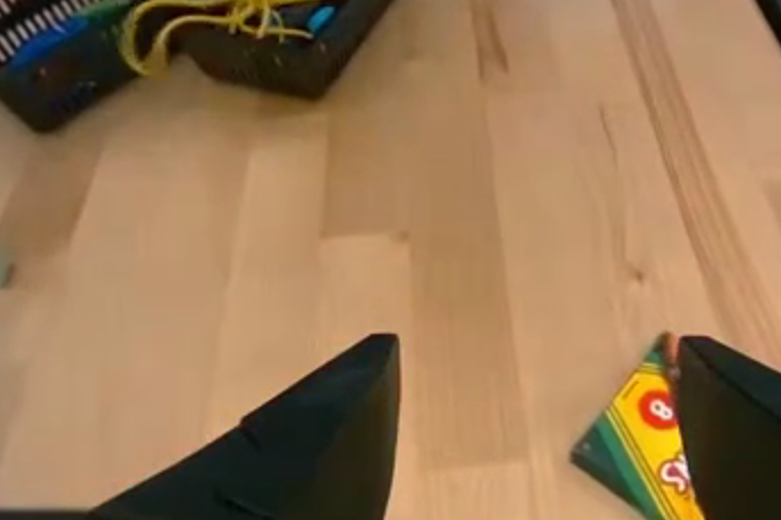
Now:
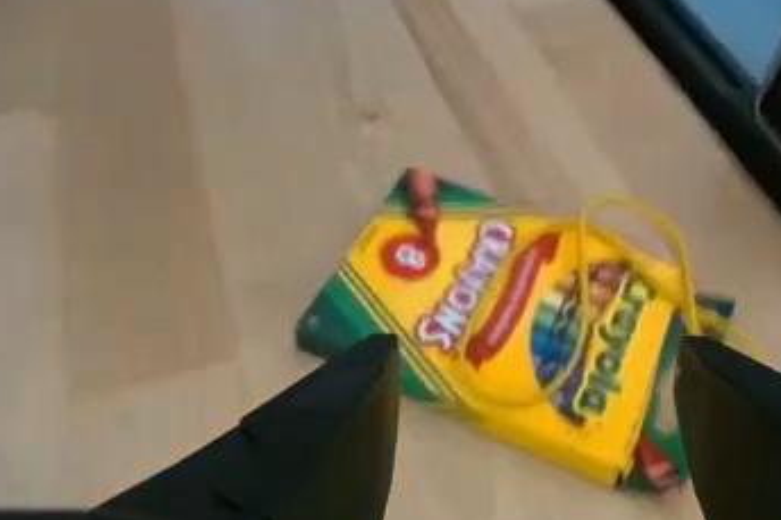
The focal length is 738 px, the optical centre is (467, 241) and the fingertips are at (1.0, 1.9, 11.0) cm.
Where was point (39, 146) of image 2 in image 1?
[399, 265]
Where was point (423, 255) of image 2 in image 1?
[670, 411]
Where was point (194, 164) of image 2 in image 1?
[504, 296]
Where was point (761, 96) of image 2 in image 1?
out of view
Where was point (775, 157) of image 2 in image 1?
out of view
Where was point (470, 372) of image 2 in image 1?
[696, 512]
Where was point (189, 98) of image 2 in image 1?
[502, 238]
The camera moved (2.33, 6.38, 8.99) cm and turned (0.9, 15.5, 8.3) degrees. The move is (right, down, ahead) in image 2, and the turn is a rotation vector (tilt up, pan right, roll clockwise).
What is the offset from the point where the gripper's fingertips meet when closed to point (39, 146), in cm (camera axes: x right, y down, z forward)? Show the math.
Match in image 1: (399, 265)
Lens distortion: small
Corrected for the turn = (399, 265) rotated by (-0.9, -15.5, -8.3) degrees = (193, 304)
Disparity in y = 304 - 146 = 158 px
Pixels from centre = 304 - 241 = 63 px
Depth = (focal length * move down - pixels from centre * move ahead) / disparity = (738 * 6.38 - 63 * 8.99) / 158 = (4708.44 - 566.37) / 158 = 4142.07 / 158 = 26.2 cm
Right of the camera ~ -15.4 cm
Down from the camera ~ -3.4 cm
Offset = (right, down, depth) - fingertips = (-15.4, -3.4, 26.2) - (1.0, 1.9, 11.0) = (-16.4, -5.3, 15.2) cm
Between the fingers? no
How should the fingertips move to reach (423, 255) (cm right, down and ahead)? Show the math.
Match in image 1: (670, 411)
Lens distortion: small
Corrected for the turn = (670, 411) rotated by (-0.9, -15.5, -8.3) degrees = (489, 400)
Disparity in y = 400 - 255 = 145 px
Pixels from centre = 400 - 241 = 159 px
Depth = (focal length * move down - pixels from centre * move ahead) / disparity = (738 * 6.38 - 159 * 8.99) / 145 = (4708.44 - 1429.41) / 145 = 3279.03 / 145 = 22.6 cm
Right of the camera = (x - centre x) * depth / focal length = (423 - 467) * 22.6 / 738 = -1.3 cm
Down from the camera = (y - centre y) * depth / focal length = (255 - 241) * 22.6 / 738 = 0.4 cm
Offset = (right, down, depth) - fingertips = (-1.3, 0.4, 22.6) - (1.0, 1.9, 11.0) = (-2.3, -1.5, 11.6) cm
Between the fingers? no
